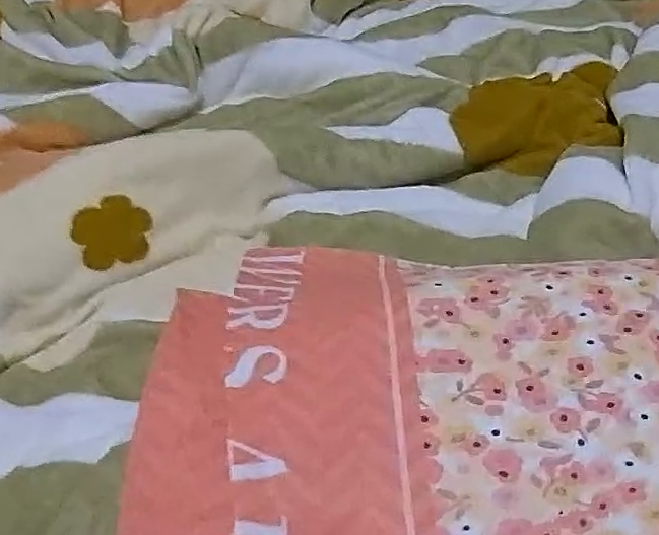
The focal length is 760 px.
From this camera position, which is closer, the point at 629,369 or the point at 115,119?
the point at 629,369

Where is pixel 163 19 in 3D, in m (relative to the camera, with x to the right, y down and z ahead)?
(-0.203, -0.302, 0.867)

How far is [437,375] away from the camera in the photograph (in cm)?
24.1

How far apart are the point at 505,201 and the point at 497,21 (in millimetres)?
344

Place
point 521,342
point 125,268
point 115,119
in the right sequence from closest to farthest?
point 521,342, point 125,268, point 115,119

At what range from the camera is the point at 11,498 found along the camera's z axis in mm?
452

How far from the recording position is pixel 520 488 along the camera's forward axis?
0.20 m

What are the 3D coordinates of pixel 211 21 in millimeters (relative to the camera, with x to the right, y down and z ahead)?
(-140, -284, 835)

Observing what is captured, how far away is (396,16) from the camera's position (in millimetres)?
905

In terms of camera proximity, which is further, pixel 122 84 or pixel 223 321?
pixel 122 84

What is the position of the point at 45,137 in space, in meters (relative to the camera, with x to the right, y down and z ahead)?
(-0.285, -0.140, 0.721)

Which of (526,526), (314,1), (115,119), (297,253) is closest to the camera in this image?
(526,526)

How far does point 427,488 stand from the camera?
0.684 ft

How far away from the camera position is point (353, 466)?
0.701 feet

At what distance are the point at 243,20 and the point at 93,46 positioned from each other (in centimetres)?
17.1

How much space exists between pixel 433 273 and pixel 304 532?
12.3 cm

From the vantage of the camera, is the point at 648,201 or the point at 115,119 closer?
the point at 648,201

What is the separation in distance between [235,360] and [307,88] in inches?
21.93

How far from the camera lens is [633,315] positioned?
0.828ft

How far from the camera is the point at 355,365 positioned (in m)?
0.24

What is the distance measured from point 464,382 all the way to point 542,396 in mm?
25

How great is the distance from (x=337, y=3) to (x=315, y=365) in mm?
789

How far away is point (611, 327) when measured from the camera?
24.9 centimetres
